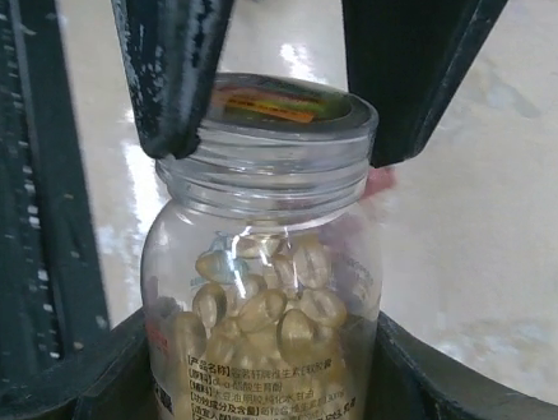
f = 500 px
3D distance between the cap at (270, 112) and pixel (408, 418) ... 5.8 cm
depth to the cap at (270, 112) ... 8.6 cm
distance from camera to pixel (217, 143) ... 7.8 cm
